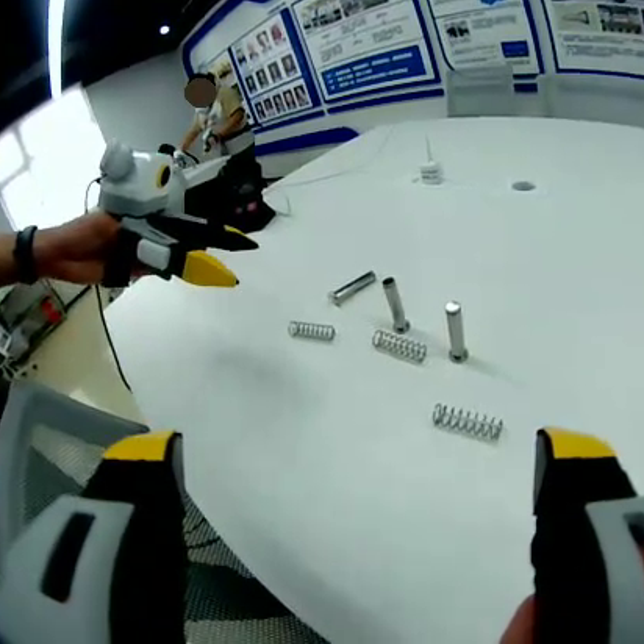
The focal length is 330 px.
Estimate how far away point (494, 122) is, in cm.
87.6
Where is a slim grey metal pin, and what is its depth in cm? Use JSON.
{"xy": [357, 285], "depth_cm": 37.6}
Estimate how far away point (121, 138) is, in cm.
316.2
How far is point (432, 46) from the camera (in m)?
1.809
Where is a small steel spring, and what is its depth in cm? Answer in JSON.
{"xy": [405, 347], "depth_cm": 28.5}
